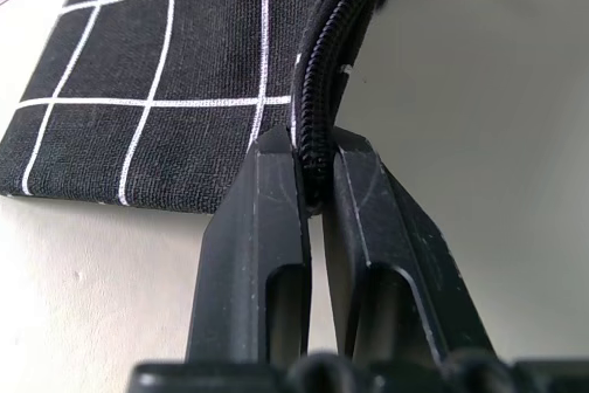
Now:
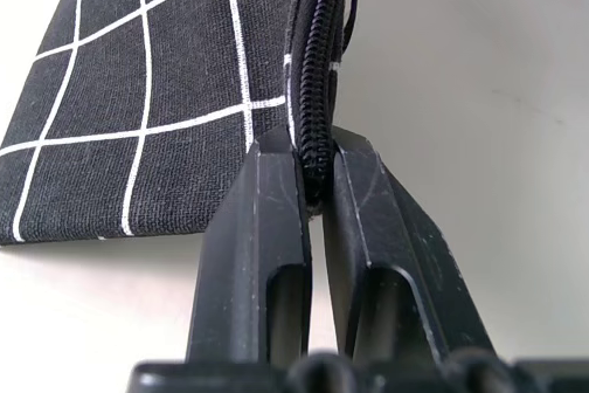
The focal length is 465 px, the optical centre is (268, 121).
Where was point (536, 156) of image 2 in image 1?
out of view
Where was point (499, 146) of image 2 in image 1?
out of view
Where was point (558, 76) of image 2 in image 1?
out of view
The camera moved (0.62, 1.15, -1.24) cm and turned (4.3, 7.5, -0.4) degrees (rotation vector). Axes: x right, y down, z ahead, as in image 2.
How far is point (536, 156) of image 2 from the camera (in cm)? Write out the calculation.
In image 1: out of view, so can't triangulate
Estimated depth ≈ 17.6 cm
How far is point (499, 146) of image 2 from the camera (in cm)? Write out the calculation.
In image 1: out of view, so can't triangulate
Estimated depth ≈ 17.5 cm
